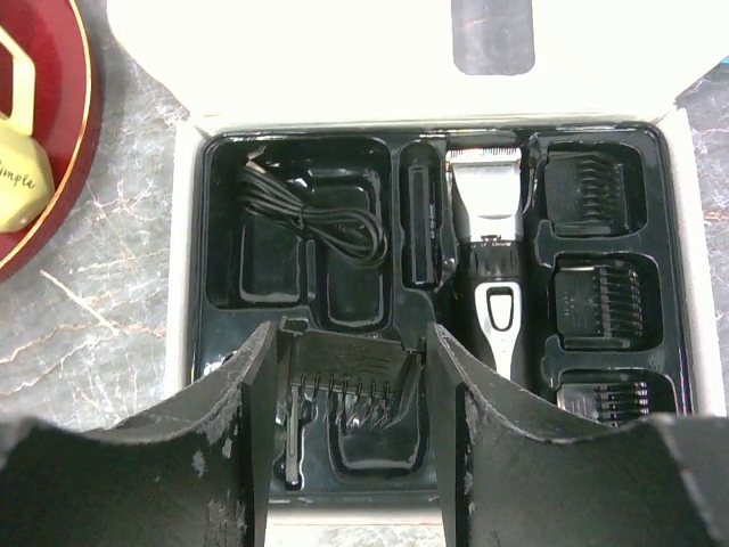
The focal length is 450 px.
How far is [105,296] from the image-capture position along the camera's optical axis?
0.292 m

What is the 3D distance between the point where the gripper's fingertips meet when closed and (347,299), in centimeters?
11.8

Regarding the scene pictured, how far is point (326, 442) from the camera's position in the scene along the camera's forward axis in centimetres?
22.5

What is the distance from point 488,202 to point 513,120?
4.6 centimetres

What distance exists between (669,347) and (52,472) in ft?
0.852

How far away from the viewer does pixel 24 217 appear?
0.272m

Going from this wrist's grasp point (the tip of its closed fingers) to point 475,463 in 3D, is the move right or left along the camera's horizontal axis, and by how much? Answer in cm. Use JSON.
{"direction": "right", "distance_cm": 2.2}

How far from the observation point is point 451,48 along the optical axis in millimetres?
239

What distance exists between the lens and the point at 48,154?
0.295 meters

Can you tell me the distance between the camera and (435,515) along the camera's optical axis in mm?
217

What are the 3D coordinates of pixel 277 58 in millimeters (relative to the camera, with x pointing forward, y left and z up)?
(240, 46, 117)

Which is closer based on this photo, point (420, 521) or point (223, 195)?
point (420, 521)

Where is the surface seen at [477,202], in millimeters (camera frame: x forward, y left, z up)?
(245, -63, 40)

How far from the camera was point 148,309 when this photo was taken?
0.290 metres

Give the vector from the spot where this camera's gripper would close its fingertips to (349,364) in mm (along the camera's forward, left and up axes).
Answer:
(6, 3, -10)

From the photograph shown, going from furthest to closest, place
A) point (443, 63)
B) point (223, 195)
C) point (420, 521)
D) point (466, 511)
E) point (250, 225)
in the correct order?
point (250, 225)
point (223, 195)
point (443, 63)
point (420, 521)
point (466, 511)

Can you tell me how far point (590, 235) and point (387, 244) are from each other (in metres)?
0.108

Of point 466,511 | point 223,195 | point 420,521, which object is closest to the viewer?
point 466,511

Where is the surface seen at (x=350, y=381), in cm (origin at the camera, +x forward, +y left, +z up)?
(15.4, 0.4, -3.7)

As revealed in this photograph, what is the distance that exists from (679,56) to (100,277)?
35.9 centimetres

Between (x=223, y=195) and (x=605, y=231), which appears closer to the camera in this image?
(x=605, y=231)

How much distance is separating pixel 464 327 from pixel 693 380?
11.4cm

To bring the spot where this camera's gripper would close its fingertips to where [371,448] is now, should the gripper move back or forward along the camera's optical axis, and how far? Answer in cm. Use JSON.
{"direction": "forward", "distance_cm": 8.0}

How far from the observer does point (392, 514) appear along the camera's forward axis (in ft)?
0.714

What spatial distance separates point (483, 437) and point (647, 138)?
0.760ft

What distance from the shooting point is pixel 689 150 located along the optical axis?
231 mm
